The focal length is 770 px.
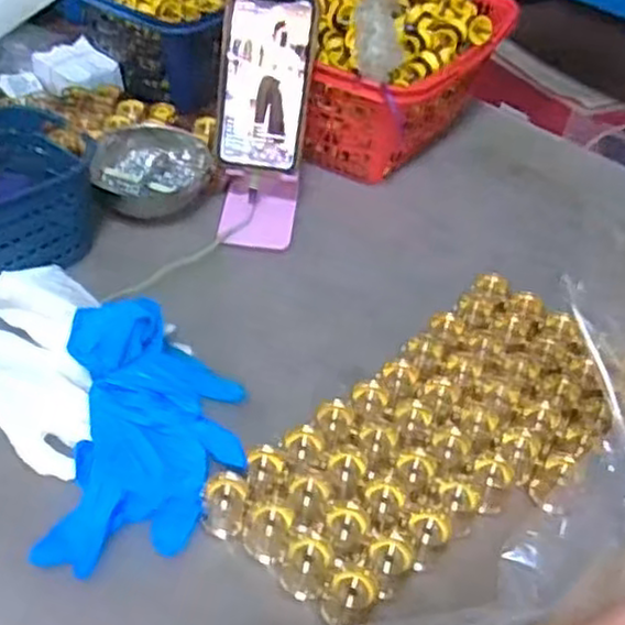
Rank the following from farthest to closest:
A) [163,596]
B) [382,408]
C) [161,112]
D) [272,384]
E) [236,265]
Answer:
[161,112] > [236,265] > [272,384] > [382,408] > [163,596]

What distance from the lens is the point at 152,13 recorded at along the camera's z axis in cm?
80.9

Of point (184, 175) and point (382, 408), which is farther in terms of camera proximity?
point (184, 175)

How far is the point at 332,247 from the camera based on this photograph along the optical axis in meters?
0.712

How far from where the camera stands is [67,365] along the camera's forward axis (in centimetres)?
53.9

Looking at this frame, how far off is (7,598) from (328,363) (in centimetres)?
29.5

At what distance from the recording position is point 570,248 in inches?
29.26

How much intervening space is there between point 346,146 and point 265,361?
249 millimetres

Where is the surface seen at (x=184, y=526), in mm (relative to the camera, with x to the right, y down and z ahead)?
(-79, 131, 463)

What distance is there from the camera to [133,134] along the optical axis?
0.682m

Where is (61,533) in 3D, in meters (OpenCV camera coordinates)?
(-0.151, 0.132, 0.450)

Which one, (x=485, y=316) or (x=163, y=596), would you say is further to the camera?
(x=485, y=316)

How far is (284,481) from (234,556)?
5.5 centimetres

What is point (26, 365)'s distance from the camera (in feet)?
1.747

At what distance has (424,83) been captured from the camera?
0.697m

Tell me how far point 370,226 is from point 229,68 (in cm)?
19.5

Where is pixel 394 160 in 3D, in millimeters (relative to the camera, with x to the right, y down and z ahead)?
(80, -148, 757)

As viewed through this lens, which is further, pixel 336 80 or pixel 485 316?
pixel 336 80

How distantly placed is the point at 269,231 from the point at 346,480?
0.901 feet

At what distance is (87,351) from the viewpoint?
50.8 cm

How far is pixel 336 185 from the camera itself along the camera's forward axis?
2.481 ft

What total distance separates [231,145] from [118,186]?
107 mm

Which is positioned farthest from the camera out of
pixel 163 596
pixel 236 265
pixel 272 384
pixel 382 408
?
pixel 236 265
